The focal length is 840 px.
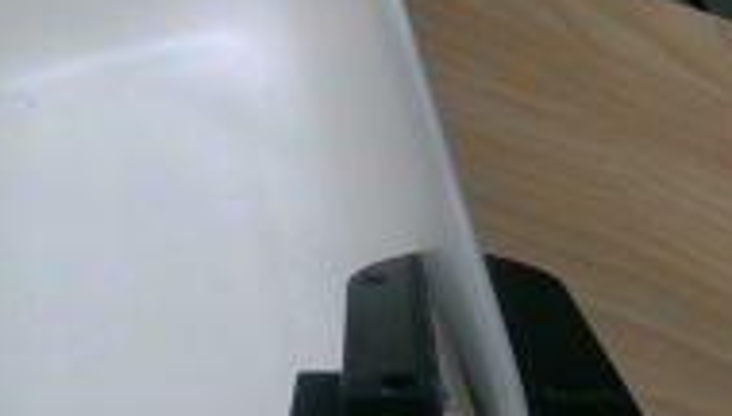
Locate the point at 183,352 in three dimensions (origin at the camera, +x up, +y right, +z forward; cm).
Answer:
(-4.1, -5.1, 23.1)

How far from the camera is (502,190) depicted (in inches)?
10.26

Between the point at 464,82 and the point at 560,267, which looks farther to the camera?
the point at 464,82

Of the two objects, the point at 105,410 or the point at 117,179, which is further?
the point at 117,179

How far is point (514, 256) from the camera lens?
0.247m

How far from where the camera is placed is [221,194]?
25.8 cm

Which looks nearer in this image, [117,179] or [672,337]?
[672,337]

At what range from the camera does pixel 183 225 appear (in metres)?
0.254

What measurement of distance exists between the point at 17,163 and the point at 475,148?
0.148 m

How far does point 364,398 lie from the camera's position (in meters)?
0.075

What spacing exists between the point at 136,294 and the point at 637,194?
152mm

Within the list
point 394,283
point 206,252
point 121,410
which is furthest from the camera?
point 206,252

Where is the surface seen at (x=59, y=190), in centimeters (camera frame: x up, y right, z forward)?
(0.5, -9.7, 26.7)

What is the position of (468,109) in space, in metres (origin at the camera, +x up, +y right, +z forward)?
(0.032, 0.034, 0.281)

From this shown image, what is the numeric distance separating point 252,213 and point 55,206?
65mm

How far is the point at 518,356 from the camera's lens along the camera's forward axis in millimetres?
82

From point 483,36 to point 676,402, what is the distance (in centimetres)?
14.4

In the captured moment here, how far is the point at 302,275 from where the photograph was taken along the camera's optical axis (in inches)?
9.36

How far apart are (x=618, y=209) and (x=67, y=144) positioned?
0.176 meters

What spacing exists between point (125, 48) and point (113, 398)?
122 millimetres

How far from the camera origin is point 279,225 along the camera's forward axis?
0.813 ft

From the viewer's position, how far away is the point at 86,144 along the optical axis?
0.275 meters

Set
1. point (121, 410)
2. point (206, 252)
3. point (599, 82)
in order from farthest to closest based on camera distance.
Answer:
1. point (599, 82)
2. point (206, 252)
3. point (121, 410)
